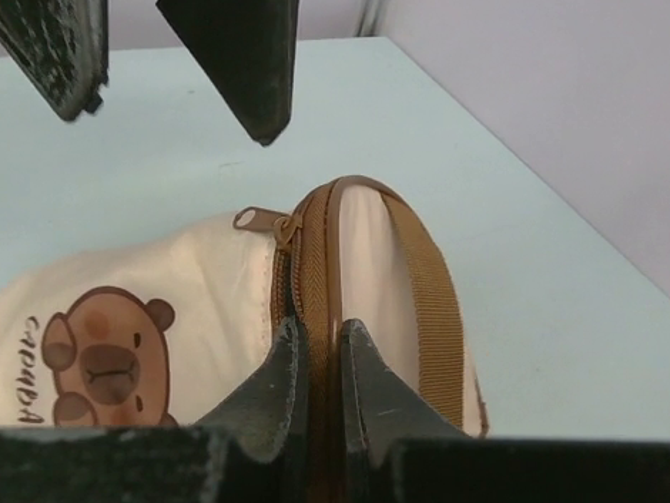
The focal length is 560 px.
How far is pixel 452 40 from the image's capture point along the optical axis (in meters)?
0.809

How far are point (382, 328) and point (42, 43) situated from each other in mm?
120

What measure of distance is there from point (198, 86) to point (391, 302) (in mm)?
589

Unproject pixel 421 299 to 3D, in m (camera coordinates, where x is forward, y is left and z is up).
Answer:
(0.196, -0.030, -0.017)

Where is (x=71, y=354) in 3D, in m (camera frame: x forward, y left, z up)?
(0.201, 0.096, -0.038)

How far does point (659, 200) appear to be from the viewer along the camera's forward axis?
1.997 feet

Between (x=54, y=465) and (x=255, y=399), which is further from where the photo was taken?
(x=255, y=399)

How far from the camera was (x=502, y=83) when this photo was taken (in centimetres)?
75.3

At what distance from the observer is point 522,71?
721 millimetres

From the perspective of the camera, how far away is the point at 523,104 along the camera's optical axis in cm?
73.2

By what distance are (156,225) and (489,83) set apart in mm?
498

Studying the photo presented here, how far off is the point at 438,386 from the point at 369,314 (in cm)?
3.8

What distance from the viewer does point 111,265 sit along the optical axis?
0.210 metres

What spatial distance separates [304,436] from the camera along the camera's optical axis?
0.076 m

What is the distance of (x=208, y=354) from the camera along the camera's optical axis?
17.7 centimetres

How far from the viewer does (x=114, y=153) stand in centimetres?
57.4

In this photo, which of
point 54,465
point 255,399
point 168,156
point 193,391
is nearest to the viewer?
point 54,465

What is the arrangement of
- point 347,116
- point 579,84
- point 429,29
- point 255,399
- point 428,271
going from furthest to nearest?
point 429,29, point 347,116, point 579,84, point 428,271, point 255,399

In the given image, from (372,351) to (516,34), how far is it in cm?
70.8

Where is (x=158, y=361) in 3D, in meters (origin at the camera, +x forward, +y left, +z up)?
(0.187, 0.060, -0.037)

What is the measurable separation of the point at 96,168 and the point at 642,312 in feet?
1.927

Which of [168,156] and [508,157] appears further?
[508,157]

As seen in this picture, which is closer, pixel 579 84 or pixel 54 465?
pixel 54 465
